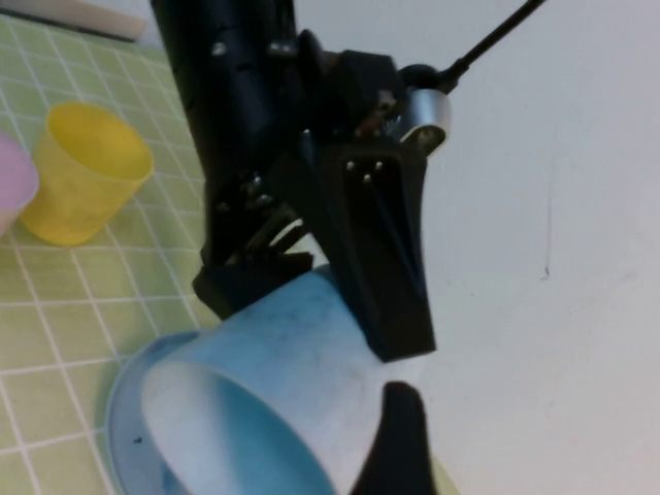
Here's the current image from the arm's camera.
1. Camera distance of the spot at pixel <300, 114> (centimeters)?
21.1 cm.
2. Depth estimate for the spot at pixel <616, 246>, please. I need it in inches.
19.4 in.
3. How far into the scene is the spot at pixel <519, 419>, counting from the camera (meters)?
0.556 m.
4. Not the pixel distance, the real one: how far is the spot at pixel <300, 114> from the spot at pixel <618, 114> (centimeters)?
36.3 cm.
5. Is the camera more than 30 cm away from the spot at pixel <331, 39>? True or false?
True.
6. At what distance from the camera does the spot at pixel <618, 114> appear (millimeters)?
484 mm.
